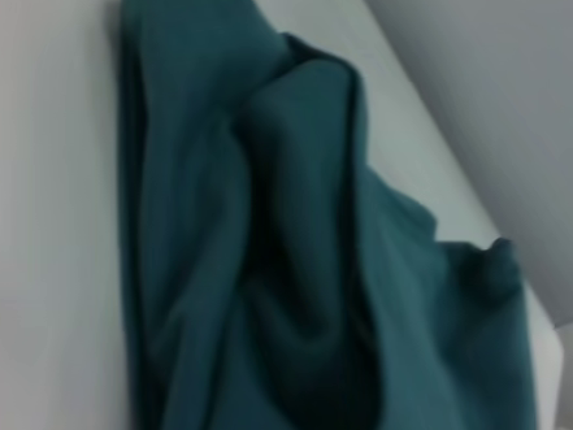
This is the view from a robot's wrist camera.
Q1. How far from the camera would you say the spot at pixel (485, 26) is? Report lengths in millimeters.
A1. Its depth is about 763 millimeters.

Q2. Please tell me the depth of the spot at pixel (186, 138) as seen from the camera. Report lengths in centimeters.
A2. Depth: 27.1 centimeters.

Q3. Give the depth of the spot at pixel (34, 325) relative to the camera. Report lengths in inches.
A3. I'd estimate 7.7 inches.

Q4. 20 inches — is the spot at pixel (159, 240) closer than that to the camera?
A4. Yes

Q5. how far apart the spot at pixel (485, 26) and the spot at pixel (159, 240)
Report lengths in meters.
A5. Roughly 0.594 meters in a straight line.

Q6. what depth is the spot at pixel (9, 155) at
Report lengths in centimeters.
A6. 22.2 centimeters.

